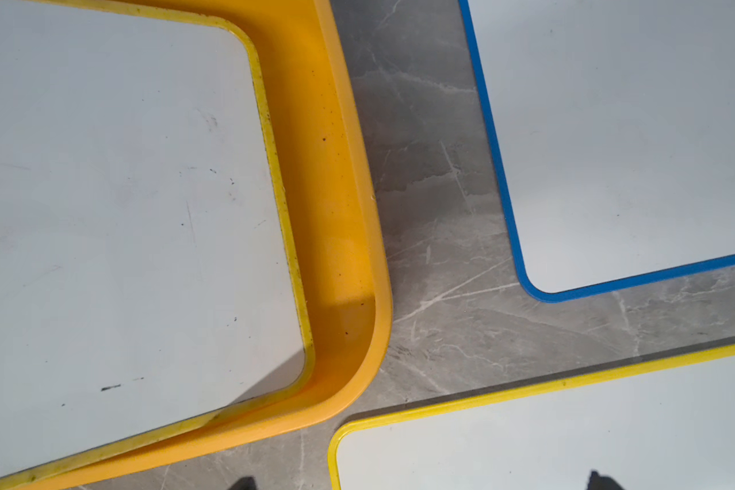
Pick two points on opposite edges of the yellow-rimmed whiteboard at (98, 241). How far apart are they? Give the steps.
Physical size ~ 19.8 cm
Endpoints: (98, 0), (98, 458)
Apparent size = 458 - 0 = 458 px
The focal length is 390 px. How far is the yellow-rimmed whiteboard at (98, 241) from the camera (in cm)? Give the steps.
Depth = focal length * physical size / apparent size = 390 * 19.8 / 458 = 16.9 cm
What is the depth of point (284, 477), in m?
0.26
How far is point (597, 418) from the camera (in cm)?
23.4
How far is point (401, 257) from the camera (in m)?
0.26
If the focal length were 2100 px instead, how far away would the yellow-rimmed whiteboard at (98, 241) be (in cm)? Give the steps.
Depth = focal length * physical size / apparent size = 2100 * 19.8 / 458 = 90.8 cm
